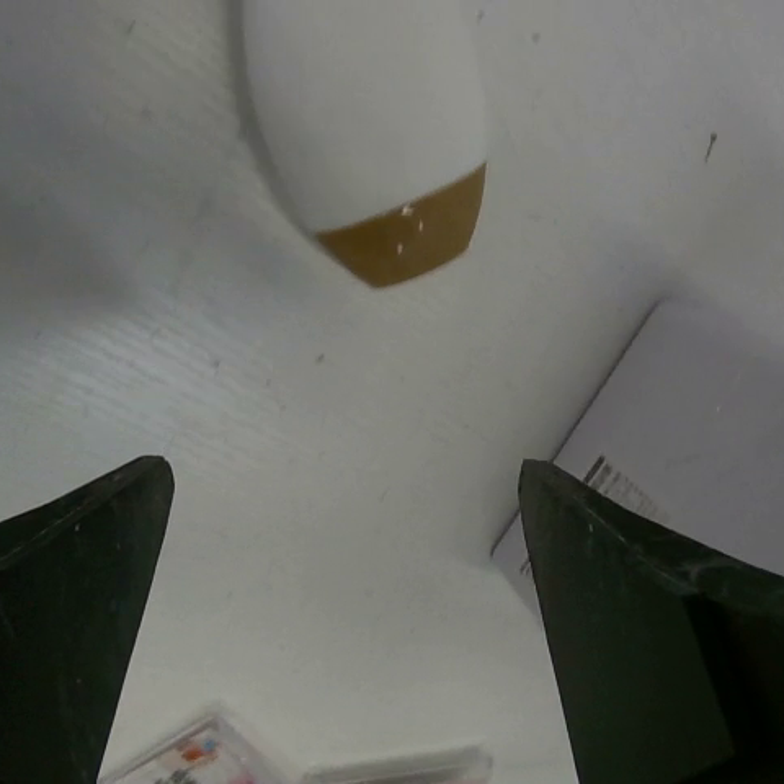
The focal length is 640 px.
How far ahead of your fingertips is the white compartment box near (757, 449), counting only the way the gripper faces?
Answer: 4.0 centimeters forward.
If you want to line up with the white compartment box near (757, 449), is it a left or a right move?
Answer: The answer is right.
